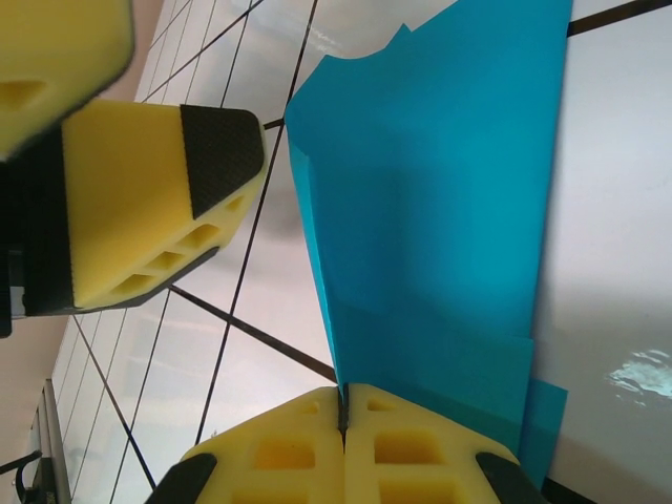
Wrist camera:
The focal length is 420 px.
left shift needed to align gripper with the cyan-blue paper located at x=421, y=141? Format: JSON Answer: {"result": false}
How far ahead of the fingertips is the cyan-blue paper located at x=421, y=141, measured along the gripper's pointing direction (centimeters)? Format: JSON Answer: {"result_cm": 5.7}
